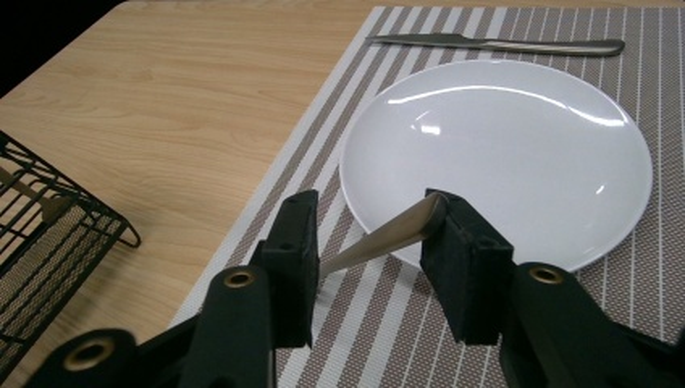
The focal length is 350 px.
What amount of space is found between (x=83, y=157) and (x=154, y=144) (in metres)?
0.09

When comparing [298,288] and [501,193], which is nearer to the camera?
[298,288]

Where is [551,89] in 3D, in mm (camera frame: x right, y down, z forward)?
(164, -81, 272)

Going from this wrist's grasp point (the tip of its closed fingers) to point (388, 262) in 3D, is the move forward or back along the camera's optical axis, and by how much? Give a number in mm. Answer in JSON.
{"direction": "forward", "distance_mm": 123}

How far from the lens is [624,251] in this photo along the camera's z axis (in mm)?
207

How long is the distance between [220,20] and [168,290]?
0.39m

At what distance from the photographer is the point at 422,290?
220mm

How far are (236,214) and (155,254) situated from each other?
0.238ft

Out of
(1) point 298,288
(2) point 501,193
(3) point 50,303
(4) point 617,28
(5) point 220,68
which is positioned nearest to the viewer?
(1) point 298,288

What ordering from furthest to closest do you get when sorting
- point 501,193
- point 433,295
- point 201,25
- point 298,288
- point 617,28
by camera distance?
point 201,25 > point 617,28 > point 501,193 > point 433,295 > point 298,288

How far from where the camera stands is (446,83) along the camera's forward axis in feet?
0.99

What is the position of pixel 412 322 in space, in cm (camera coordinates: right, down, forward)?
(4.3, 7.7, 21.1)

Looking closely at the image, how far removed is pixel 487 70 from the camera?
0.29 m

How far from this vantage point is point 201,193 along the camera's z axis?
31.1 centimetres

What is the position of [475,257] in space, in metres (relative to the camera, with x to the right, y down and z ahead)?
(0.027, 0.013, 0.072)

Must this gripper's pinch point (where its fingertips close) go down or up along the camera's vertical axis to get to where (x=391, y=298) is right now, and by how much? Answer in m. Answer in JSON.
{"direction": "down", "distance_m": 0.059}

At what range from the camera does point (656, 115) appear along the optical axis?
9.99 inches

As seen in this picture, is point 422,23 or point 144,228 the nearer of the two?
point 144,228

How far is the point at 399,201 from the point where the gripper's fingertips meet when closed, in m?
0.15

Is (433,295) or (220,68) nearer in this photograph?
(433,295)

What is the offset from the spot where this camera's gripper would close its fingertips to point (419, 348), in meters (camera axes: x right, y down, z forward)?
(0.036, 0.082, 0.089)

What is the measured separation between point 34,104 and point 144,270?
14.85 inches

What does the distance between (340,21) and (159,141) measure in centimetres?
24.9

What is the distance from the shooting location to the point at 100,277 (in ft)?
0.93

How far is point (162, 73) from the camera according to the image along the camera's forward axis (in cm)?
44.6

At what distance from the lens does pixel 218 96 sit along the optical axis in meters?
0.39

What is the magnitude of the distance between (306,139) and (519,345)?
27.2cm
